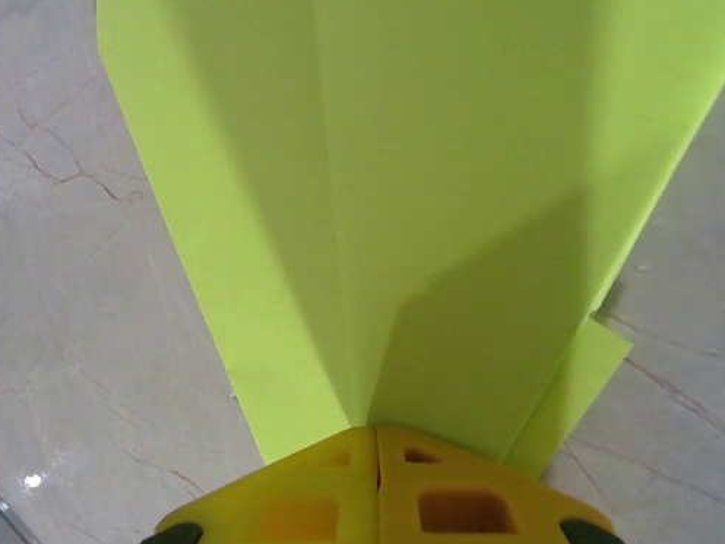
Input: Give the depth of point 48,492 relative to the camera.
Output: 18.9 cm
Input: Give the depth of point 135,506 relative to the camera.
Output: 15.5 cm
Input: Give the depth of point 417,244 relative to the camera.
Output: 7.5 cm
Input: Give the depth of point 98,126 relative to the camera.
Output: 11.1 cm
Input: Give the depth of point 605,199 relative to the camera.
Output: 6.1 cm
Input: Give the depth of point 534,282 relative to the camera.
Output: 6.8 cm
